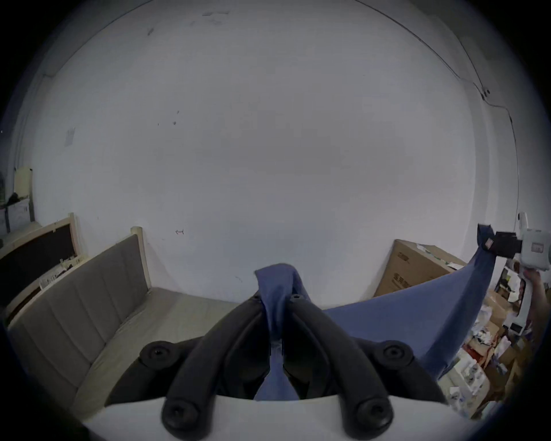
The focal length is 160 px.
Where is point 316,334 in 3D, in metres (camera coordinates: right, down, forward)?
(0.018, 0.051, 0.060)

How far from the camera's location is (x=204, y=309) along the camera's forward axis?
0.75m

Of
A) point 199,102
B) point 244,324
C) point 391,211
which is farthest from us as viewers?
point 391,211

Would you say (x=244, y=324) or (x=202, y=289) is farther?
(x=202, y=289)

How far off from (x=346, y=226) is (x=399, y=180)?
0.45 m

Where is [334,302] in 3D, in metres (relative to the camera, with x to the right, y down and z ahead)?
(0.376, 0.522, 0.921)

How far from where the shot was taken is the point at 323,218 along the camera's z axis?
0.79 m

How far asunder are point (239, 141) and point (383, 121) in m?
0.80

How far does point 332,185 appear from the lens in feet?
2.46

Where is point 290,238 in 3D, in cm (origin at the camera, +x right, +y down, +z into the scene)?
(7.1, 8.6, 79.5)

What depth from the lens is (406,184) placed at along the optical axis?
0.78 metres

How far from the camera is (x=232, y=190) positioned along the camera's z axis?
72.1 cm

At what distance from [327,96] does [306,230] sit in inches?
27.70

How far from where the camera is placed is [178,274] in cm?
79.9

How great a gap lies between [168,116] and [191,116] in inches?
5.52

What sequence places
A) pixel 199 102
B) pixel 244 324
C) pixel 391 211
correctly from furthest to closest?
pixel 391 211
pixel 199 102
pixel 244 324

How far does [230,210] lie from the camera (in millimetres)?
741

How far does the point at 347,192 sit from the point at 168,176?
900mm

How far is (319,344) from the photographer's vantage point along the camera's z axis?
0.06m

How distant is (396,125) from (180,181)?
1233mm

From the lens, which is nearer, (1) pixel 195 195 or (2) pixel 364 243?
(1) pixel 195 195

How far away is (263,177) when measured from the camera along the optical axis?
0.72 meters

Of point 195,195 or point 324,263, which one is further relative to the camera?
point 324,263
